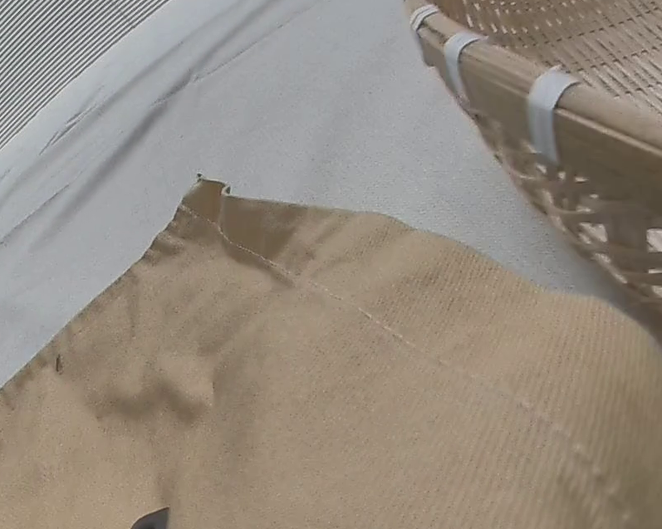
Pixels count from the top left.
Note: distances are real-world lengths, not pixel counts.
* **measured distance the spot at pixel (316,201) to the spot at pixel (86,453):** 16.1cm
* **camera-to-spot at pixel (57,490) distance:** 14.8cm
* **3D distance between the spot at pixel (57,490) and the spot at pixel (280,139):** 22.9cm
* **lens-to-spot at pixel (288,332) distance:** 16.0cm
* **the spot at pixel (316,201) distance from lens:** 21.4cm
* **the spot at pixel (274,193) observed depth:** 23.1cm
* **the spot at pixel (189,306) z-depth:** 19.2cm
